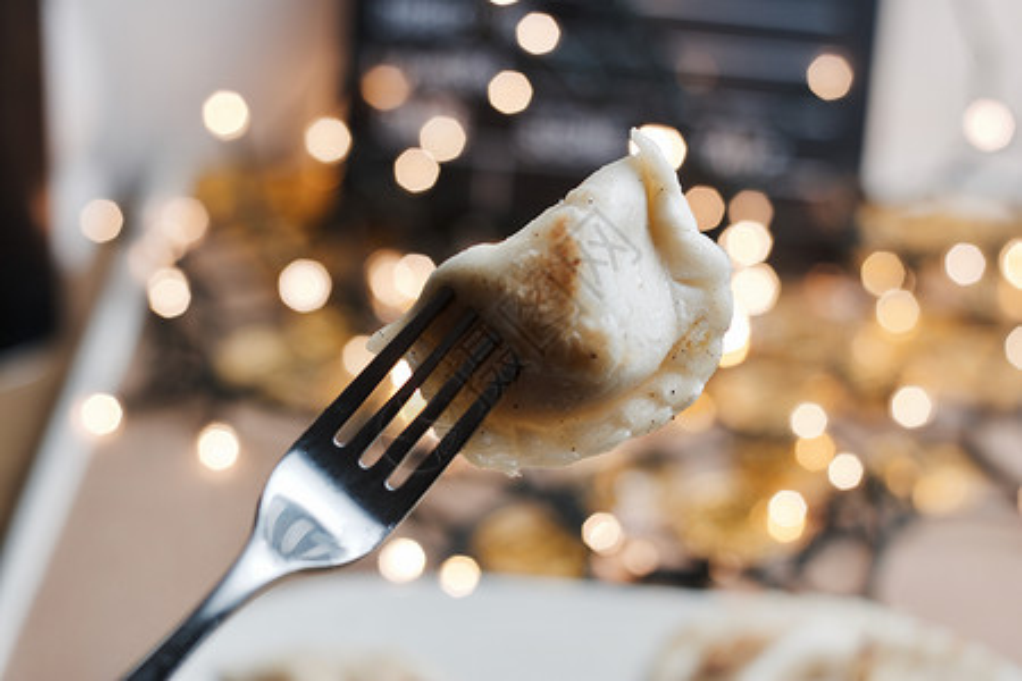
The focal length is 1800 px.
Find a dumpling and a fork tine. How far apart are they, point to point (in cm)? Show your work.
Dumpling: pixel (598, 314), depth ≈ 32.8 cm
Fork tine: pixel (375, 371), depth ≈ 32.7 cm
Difference across the image ≈ 4.2 cm
Depth difference = 32.8 - 32.7 = 0.1 cm
Straight-line distance = √(difference across the image² + depth difference²) = √(4.2² + 0.1²) = 4.2 cm
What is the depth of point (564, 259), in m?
0.327
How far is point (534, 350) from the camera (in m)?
0.329
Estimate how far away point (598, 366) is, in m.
0.330
